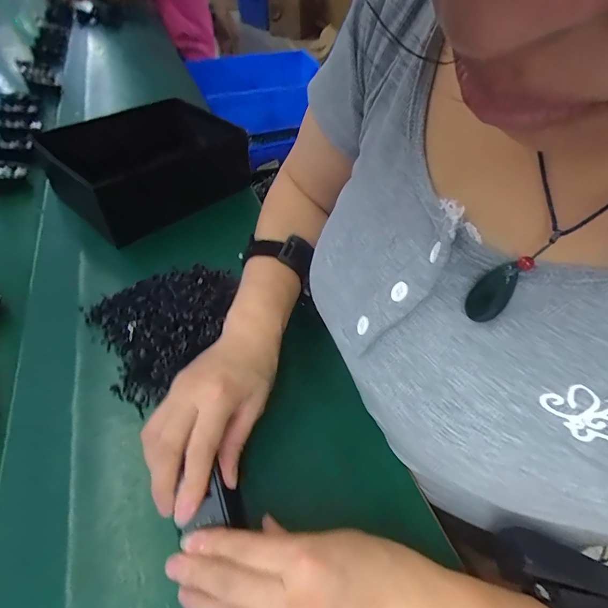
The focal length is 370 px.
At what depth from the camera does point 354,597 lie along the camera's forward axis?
19.5 centimetres

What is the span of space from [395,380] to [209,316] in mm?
233

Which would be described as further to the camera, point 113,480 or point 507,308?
point 113,480

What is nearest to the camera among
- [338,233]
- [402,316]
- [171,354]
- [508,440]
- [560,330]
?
[560,330]

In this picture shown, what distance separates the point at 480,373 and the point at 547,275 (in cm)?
5.4

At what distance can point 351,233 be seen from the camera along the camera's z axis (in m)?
0.249

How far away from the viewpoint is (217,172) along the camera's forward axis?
0.511m

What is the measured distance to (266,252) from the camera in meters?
0.352

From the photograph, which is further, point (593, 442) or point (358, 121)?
point (358, 121)

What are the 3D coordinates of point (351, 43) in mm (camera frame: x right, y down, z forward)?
(32, -175, 249)

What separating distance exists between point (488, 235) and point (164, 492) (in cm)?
24.9

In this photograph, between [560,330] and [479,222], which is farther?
[479,222]

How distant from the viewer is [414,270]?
19.9 cm

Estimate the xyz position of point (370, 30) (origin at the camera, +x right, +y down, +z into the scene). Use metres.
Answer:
(0.042, -0.170, 0.231)

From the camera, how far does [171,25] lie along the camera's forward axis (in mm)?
1142

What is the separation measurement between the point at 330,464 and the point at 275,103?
1.225 m

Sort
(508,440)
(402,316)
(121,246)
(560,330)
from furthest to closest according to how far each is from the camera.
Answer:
(121,246) → (402,316) → (508,440) → (560,330)

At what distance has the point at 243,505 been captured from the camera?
0.897 ft

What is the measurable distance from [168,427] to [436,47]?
27.0cm

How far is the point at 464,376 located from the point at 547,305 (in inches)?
1.99

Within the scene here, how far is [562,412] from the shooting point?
15.6 cm

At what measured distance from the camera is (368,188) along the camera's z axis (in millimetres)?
240

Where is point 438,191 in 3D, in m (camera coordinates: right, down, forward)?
(0.070, -0.059, 0.194)
